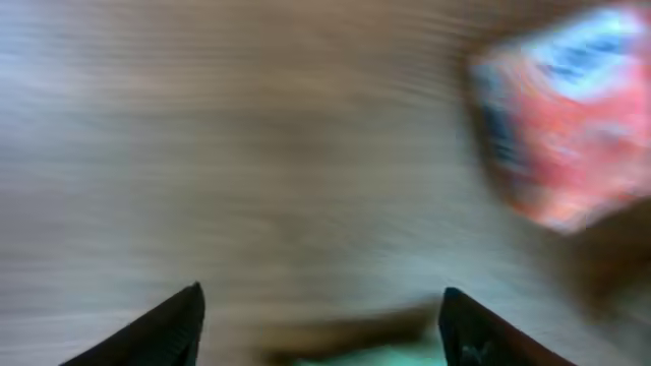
From where the camera sits, does pixel (449,84) lie nearer than pixel (418,290)?
1: Yes
2: No
1
Pixel (602,261) or pixel (128,117): which one is farther away from the camera?
1: pixel (602,261)
2: pixel (128,117)
1
what is distance between pixel (438,128) and pixel (111,158)
1: 1.215 m
2: 0.129 m
3: 0.273 m
4: 0.576 m
2
How far away does pixel (438,128) sit from the point where this was shot?
1: 0.033 m
2: 0.140 m
3: 0.016 m
4: 0.068 m
2
Please report the distance between the lens and pixel (171,123).
1: 0.058 m
2: 0.532 m
3: 0.121 m
4: 0.254 m
3
Pixel (111,158) is less than 0.2 m from camera, true?
1: No
2: Yes
2
How far is pixel (602,261) from pixel (128,117)?
1: 0.240 m
2: 0.430 m
1
